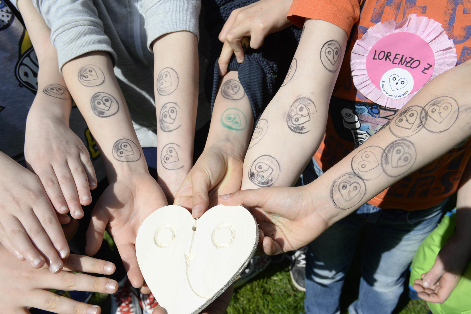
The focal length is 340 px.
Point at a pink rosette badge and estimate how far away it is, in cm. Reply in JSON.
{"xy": [400, 59], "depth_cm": 43.5}
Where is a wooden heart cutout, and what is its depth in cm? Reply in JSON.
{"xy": [194, 254], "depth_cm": 42.5}
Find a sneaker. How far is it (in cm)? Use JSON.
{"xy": [298, 268], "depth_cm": 81.9}
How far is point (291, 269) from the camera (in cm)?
83.2
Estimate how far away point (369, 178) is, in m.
0.409
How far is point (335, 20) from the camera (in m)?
0.430
